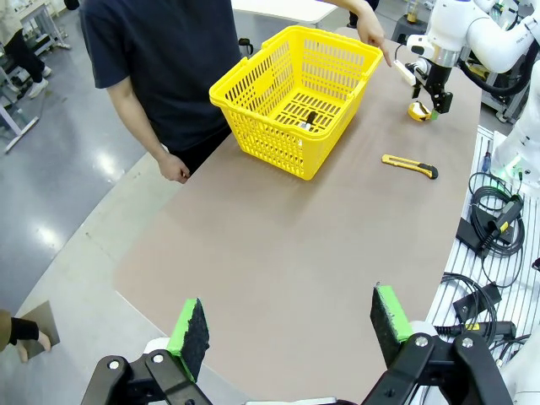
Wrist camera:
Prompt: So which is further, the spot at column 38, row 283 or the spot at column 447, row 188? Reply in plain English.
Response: The spot at column 38, row 283 is further away.

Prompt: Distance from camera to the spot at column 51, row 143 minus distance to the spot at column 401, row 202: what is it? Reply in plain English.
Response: 1.513m more distance.

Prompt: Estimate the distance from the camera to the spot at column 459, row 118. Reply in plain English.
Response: Around 0.761m.

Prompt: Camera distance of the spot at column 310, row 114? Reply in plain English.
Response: Its depth is about 0.767m.

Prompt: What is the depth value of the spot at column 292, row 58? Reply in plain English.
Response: Looks like 0.747m.

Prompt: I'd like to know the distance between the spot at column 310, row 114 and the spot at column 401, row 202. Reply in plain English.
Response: Estimated: 0.326m.

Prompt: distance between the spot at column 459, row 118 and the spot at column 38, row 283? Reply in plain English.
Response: ~2.273m

